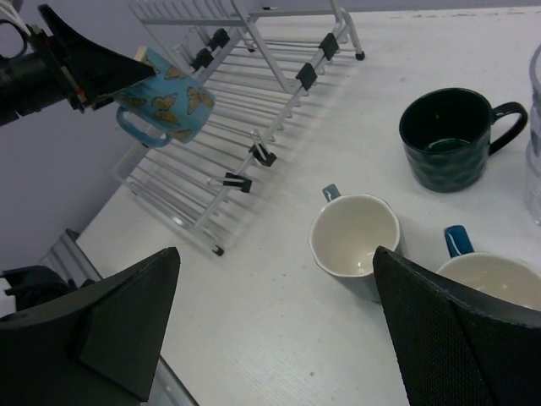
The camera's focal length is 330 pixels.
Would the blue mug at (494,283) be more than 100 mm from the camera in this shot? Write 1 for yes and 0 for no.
1

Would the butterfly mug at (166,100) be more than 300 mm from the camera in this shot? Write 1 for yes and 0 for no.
1

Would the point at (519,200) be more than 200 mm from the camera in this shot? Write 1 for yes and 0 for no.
1

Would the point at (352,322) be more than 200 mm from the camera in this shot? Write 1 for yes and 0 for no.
1

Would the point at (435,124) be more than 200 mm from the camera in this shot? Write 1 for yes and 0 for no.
1

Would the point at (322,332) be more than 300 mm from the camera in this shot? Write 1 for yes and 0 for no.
1

